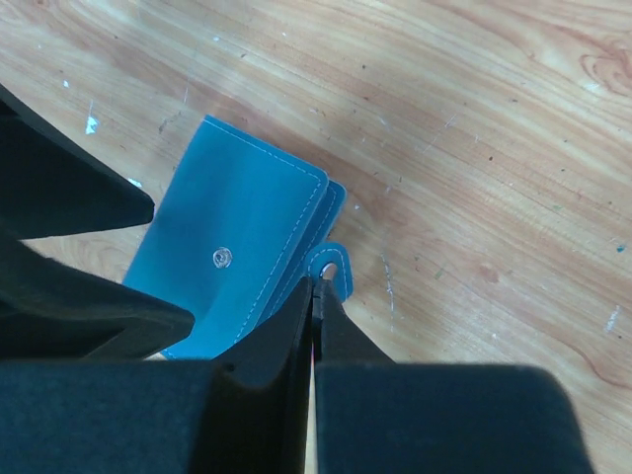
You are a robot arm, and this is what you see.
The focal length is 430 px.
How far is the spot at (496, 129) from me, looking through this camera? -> Approx. 180 mm.
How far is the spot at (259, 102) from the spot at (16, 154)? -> Approx. 102 mm.
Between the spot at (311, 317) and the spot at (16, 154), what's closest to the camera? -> The spot at (311, 317).
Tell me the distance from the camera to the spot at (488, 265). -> Approx. 179 mm.
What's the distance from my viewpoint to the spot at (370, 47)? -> Approx. 194 mm.
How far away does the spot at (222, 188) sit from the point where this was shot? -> Approx. 189 mm.
